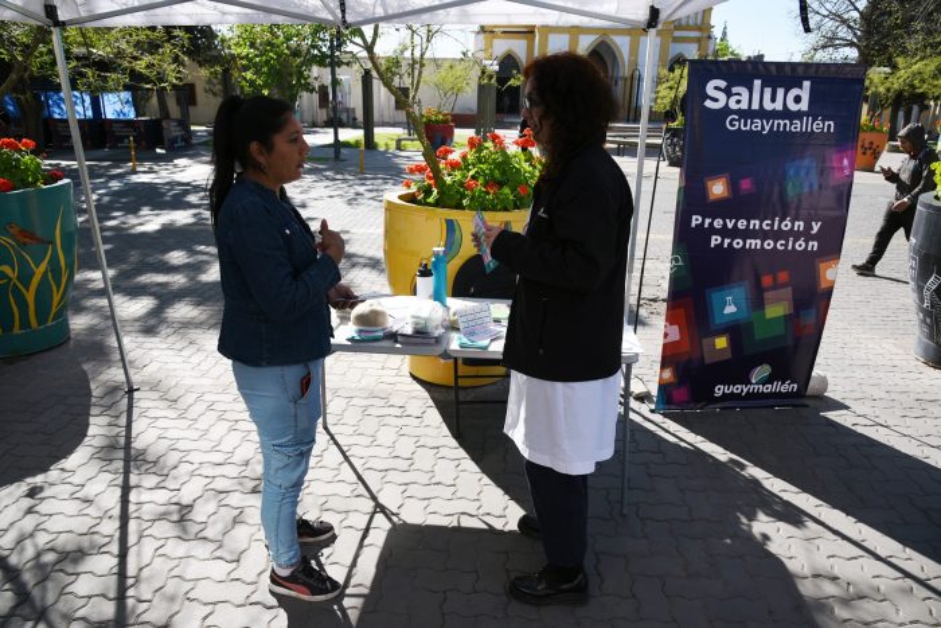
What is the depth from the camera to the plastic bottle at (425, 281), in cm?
379.1
